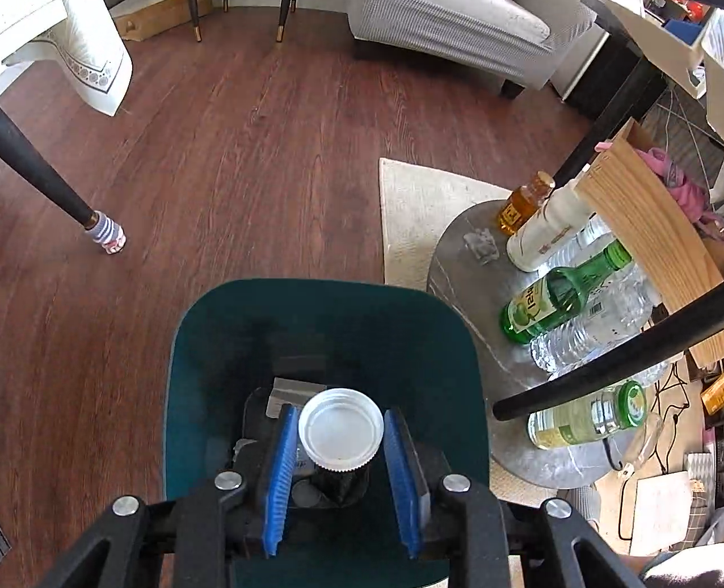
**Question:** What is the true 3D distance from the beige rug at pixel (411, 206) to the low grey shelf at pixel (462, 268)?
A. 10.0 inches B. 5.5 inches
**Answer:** A.

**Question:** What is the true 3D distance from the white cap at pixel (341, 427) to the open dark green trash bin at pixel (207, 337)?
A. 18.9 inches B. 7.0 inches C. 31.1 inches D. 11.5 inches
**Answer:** B.

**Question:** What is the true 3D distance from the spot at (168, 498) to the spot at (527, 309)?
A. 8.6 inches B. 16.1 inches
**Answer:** B.

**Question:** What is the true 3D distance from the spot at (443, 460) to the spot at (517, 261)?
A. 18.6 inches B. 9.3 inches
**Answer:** A.

